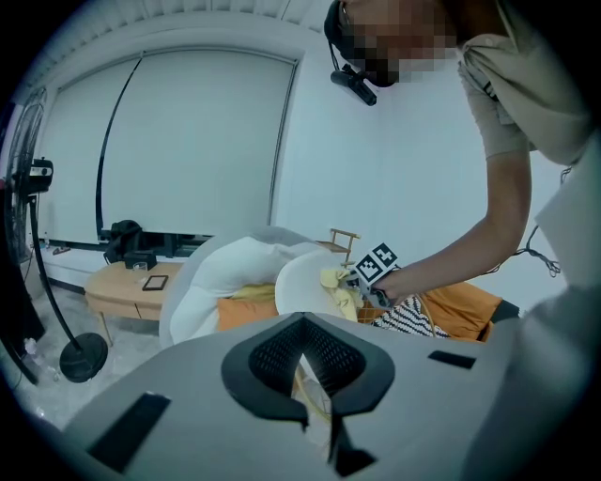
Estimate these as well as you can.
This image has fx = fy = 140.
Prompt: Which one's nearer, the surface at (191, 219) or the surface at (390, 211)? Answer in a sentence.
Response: Looking at the surface at (191, 219) and the surface at (390, 211), what sits nearer the lens is the surface at (191, 219).

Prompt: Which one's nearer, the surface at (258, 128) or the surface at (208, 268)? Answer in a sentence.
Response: Looking at the surface at (258, 128) and the surface at (208, 268), what sits nearer the lens is the surface at (208, 268).

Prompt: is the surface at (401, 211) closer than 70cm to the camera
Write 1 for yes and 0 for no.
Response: 0

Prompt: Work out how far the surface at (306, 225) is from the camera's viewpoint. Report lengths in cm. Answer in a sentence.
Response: The range from the camera to the surface at (306, 225) is 123cm.

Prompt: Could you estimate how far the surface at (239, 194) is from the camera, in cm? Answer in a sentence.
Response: From the viewpoint of this photo, the surface at (239, 194) is 113cm away.

